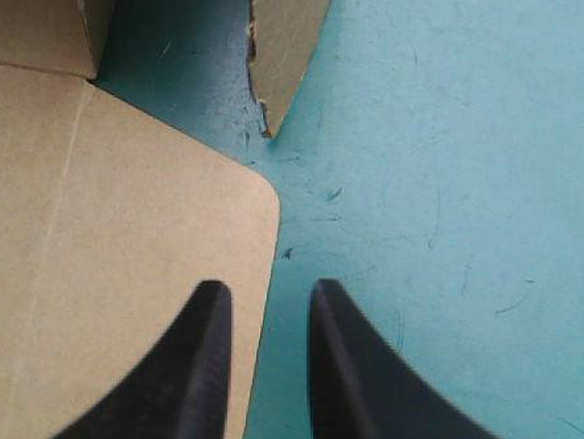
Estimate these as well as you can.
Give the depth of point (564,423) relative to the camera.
Depth: 0.284 m.
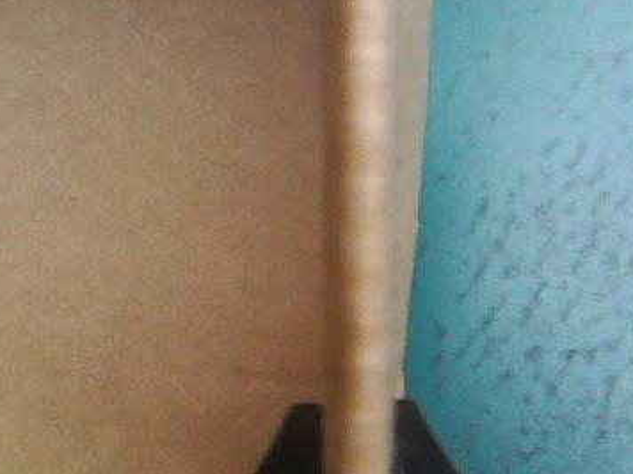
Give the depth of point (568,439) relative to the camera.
Depth: 0.227 m.
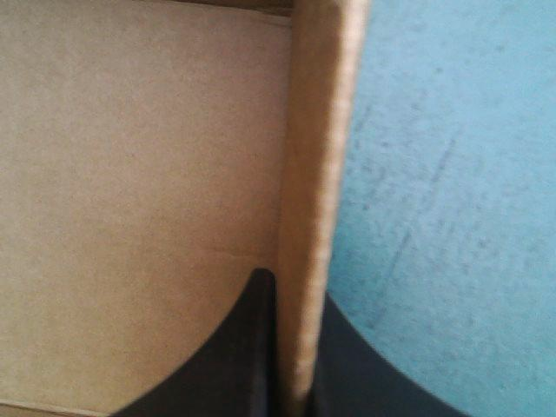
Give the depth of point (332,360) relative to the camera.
Depth: 0.076 m.
